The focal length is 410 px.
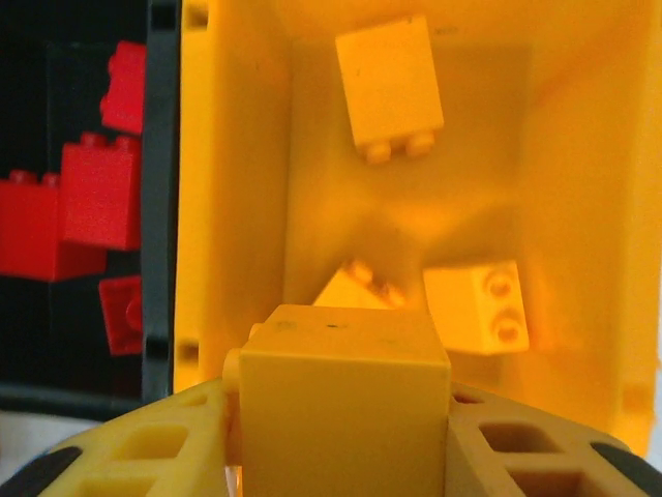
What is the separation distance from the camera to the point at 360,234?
17.7 centimetres

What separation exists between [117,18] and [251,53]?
0.075m

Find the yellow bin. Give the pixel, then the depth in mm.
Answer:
(579, 156), 119 mm

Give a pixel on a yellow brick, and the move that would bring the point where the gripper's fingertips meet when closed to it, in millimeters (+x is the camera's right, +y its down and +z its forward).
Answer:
[341,378], offset (1, -13, -24)

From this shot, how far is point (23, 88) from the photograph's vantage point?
18.2 cm

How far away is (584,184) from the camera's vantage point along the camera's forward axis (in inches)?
4.55

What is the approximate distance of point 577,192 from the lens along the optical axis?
0.119 meters

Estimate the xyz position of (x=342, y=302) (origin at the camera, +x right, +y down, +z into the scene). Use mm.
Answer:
(6, 19, 149)

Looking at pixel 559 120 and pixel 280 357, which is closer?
pixel 280 357

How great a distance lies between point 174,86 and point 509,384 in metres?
0.163

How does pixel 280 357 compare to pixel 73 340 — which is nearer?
pixel 280 357

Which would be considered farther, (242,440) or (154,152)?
(154,152)

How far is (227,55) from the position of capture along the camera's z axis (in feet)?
0.367

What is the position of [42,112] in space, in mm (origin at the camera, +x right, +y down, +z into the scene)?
(-136, -66, 193)

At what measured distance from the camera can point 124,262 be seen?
0.196 m

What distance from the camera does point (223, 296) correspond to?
0.394 feet

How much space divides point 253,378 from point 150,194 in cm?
6.5

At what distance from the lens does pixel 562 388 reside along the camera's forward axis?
12.3 centimetres
